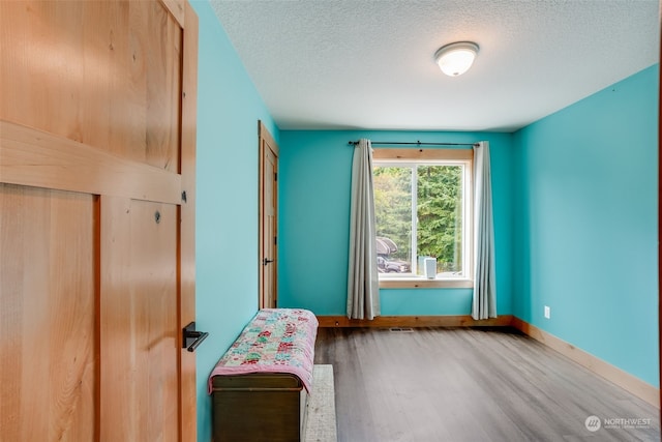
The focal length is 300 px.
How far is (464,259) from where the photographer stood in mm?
4059

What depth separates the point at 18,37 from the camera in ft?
1.46

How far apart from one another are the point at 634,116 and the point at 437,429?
9.12ft

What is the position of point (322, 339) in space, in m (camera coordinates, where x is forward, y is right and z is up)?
(3.48, -0.10, -1.35)

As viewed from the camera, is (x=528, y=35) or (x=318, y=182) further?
(x=318, y=182)

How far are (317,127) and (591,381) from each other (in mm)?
3677

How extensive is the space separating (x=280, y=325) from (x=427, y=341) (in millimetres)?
1897

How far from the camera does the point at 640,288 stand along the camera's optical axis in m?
2.35

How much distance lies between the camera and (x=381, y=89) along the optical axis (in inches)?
105

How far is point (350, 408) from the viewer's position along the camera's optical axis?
85.4 inches

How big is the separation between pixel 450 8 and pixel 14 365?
7.00ft

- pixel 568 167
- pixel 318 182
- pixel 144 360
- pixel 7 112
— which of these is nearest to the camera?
pixel 7 112

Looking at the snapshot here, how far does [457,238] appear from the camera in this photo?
13.4ft

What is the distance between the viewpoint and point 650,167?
227 centimetres

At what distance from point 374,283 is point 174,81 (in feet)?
10.9

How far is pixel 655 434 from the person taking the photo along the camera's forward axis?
1.92m

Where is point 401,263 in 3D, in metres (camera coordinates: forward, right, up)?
(4.06, 0.95, -0.57)

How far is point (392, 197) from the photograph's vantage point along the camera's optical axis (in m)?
4.04

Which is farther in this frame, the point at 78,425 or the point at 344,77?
the point at 344,77

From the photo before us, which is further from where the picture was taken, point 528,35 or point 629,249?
point 629,249

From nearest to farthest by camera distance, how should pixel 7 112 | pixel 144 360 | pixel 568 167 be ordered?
1. pixel 7 112
2. pixel 144 360
3. pixel 568 167

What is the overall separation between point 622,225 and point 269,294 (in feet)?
10.5

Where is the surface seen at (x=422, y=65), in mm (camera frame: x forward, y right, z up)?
(2258, 681, 1154)
